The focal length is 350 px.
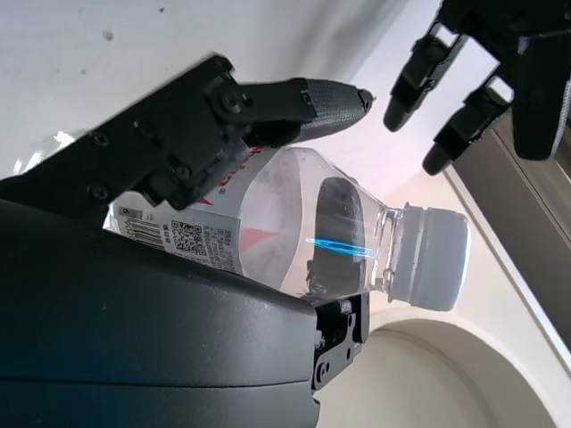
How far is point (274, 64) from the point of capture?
0.244 metres

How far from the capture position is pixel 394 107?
289 millimetres

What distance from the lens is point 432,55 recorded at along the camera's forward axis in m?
0.249

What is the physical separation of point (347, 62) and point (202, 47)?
13.5 centimetres

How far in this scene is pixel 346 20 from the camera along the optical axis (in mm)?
237

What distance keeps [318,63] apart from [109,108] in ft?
0.499

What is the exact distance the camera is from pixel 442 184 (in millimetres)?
1023

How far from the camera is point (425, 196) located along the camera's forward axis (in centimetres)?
100.5

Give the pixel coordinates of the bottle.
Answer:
[294,223]

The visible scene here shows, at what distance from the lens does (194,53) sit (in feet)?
0.646

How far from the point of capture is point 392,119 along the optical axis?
0.299 m

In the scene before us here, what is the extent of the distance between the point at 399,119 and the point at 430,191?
0.780m

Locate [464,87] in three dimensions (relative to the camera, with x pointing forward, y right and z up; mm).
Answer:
(496, 244, 181)

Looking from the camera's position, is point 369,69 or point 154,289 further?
point 369,69

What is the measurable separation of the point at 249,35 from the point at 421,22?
16.6cm

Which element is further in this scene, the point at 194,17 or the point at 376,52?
the point at 376,52

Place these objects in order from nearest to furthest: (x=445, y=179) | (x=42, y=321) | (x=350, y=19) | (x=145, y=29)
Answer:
1. (x=42, y=321)
2. (x=145, y=29)
3. (x=350, y=19)
4. (x=445, y=179)

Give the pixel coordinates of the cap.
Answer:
(432, 259)

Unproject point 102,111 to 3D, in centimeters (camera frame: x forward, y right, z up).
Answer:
(19.9, -10.9, 5.9)
